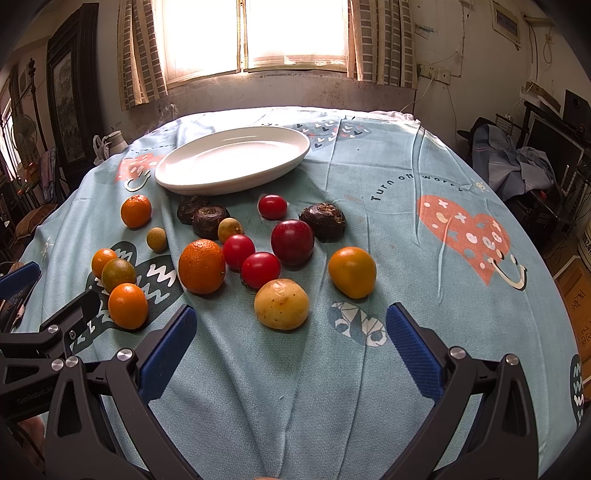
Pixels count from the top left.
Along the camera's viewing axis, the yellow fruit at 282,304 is 14.2 centimeters out.
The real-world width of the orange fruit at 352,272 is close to 3.6 centimeters.
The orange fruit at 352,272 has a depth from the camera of 16.5 centimeters.
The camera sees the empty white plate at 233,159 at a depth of 36.8 centimeters.
